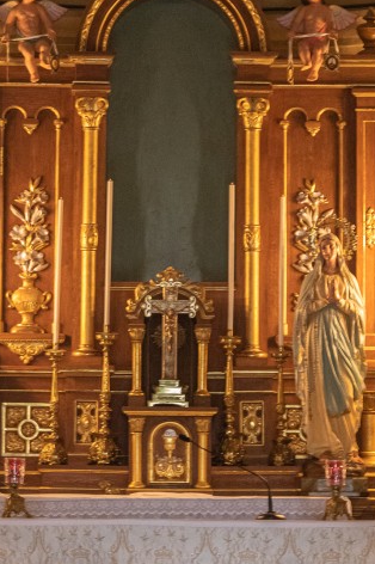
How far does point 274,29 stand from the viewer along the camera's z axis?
575 inches

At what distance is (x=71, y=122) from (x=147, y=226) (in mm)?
973

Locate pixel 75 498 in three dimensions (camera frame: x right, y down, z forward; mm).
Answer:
(-723, 1403, 11941)

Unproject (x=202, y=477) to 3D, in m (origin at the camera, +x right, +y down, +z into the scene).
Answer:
(0.10, 1.34, 12.69)

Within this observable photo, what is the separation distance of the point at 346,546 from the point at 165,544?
1.08 m

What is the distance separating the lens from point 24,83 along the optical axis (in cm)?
1376

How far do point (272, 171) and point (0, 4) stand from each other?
282 centimetres

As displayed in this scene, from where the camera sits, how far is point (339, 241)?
12932mm

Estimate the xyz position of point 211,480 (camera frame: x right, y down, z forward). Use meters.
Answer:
(0.17, 1.38, 12.80)

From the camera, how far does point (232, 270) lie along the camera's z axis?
13.3 m

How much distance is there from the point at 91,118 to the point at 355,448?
3.15 metres

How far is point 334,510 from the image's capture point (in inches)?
450

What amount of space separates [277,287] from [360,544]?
3068 millimetres

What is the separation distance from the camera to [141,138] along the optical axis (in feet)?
45.4

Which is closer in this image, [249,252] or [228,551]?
[228,551]

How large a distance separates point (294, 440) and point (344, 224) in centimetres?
157

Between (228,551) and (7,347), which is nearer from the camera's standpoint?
(228,551)

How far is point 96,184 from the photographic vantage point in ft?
44.5

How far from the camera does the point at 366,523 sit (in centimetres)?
1098

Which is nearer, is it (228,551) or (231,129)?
(228,551)

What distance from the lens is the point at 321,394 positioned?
12.5 m
